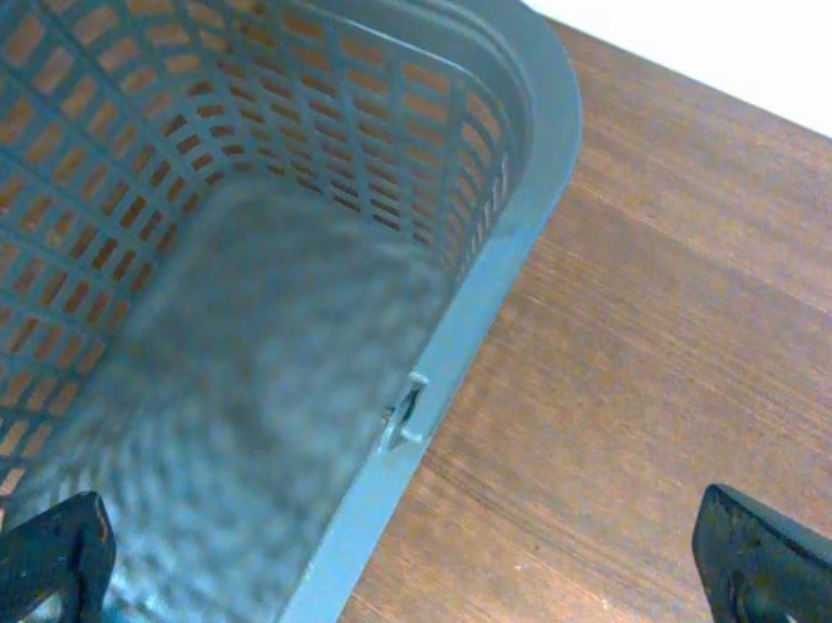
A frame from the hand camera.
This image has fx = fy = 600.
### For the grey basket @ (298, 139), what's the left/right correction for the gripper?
7.8 cm to the left

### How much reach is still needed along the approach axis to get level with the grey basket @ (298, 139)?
roughly 36.0 cm

